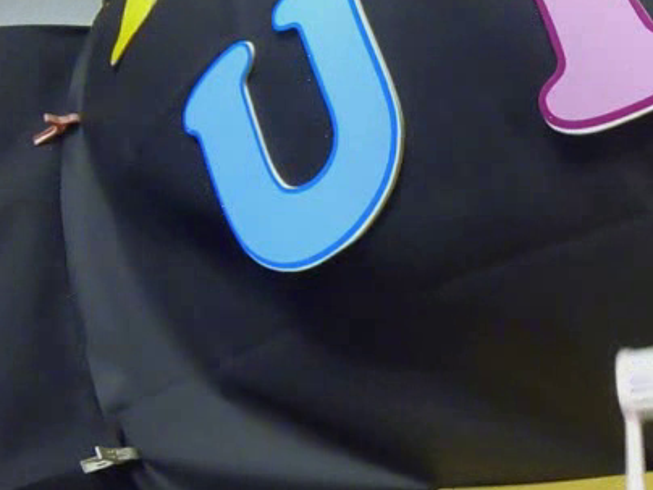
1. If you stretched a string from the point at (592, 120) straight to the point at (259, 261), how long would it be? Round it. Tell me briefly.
The Euclidean distance from the point at (592, 120) to the point at (259, 261) measures 0.40 m.
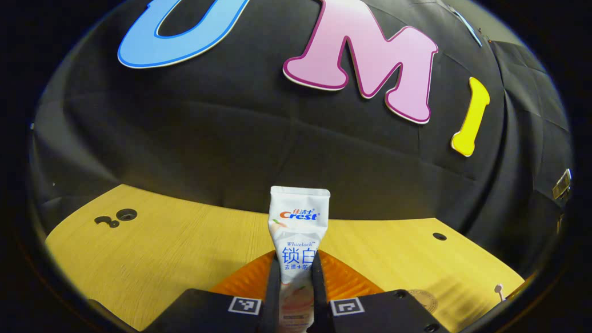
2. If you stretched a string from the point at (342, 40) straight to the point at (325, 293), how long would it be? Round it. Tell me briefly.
The Euclidean distance from the point at (342, 40) to the point at (325, 293) measures 0.39 m.
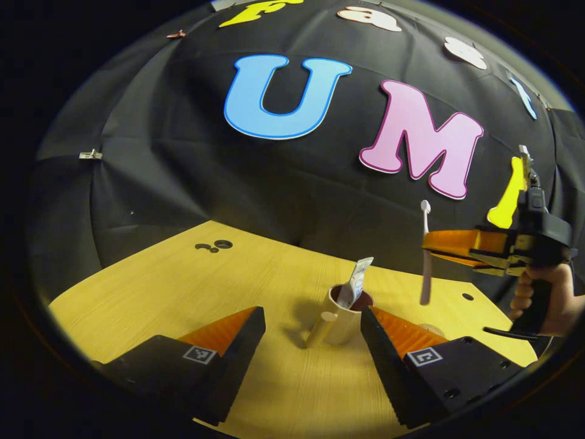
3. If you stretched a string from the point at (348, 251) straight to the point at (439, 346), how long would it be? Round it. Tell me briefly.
The Euclidean distance from the point at (348, 251) to the point at (439, 346) measures 0.53 m.
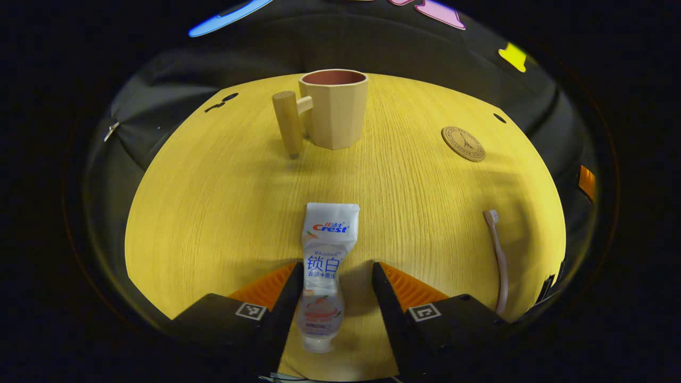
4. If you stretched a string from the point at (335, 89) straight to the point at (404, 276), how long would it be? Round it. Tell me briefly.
The Euclidean distance from the point at (335, 89) to the point at (404, 276) measures 0.18 m.
